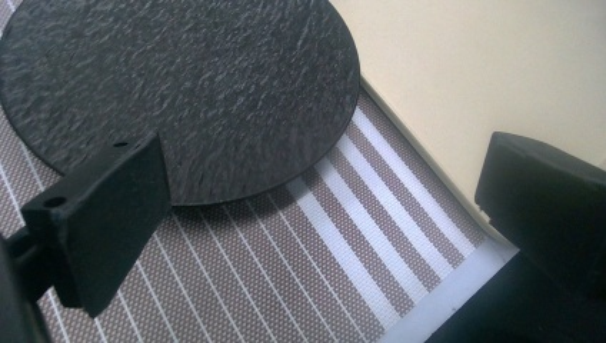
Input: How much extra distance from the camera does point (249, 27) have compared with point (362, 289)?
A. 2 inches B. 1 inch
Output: A
